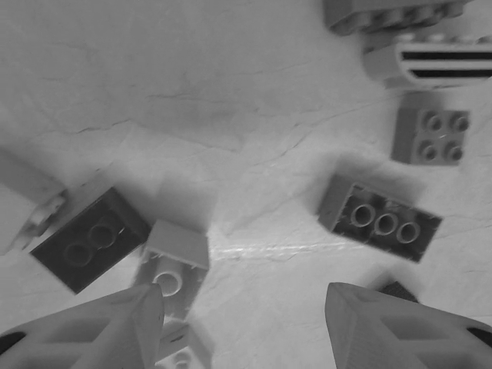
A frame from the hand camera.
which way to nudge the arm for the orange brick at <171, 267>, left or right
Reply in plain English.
With the gripper as reference, the orange brick at <171, 267> sits to the left.
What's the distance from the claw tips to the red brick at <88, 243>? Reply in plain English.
Right now, the red brick at <88, 243> is 9.8cm from the gripper tips.
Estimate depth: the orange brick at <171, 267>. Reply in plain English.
The camera is separated from the orange brick at <171, 267> by 14.4cm.
